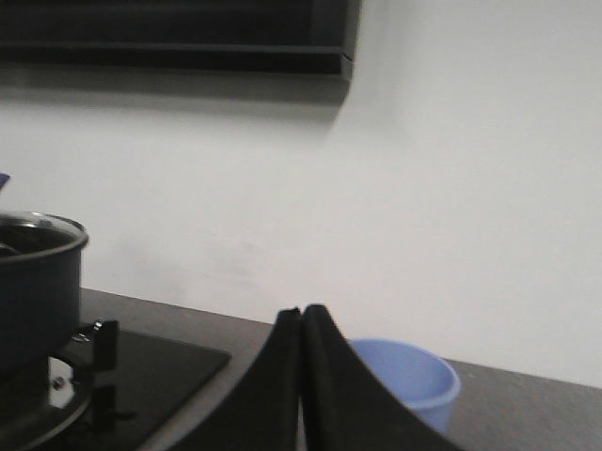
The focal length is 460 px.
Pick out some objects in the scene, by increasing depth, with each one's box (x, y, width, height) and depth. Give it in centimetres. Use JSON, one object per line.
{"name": "blue plastic cup", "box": [350, 339, 111, 94], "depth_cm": 29.6}
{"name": "black cooking pot", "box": [0, 211, 88, 165], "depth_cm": 32.7}
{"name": "black range hood", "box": [0, 0, 360, 78], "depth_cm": 44.3}

